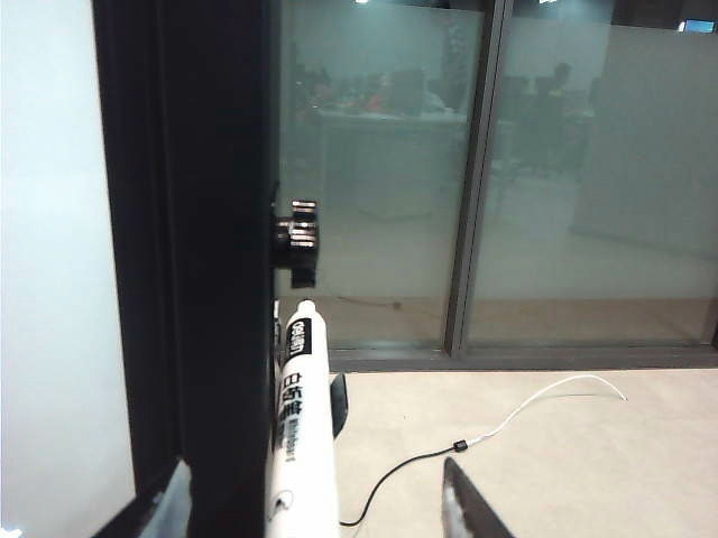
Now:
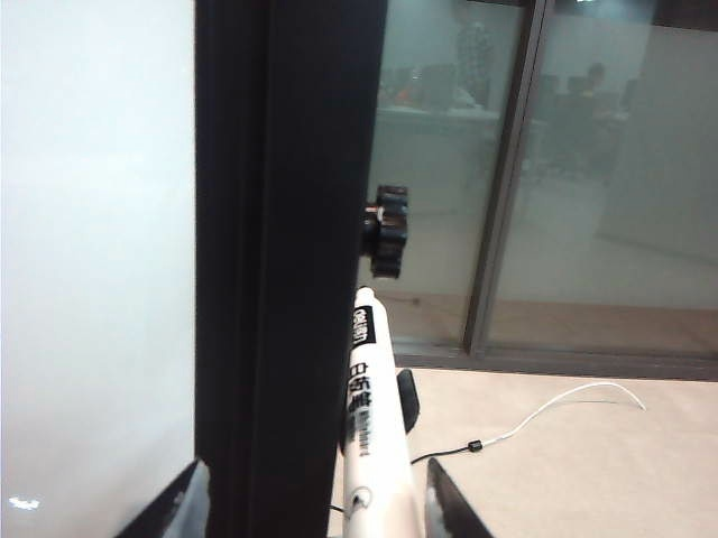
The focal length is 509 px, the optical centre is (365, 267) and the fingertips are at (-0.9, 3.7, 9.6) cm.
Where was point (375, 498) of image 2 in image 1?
[295, 500]
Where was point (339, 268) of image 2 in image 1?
[250, 280]
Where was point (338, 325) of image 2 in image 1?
[254, 335]
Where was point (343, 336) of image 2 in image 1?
[260, 346]
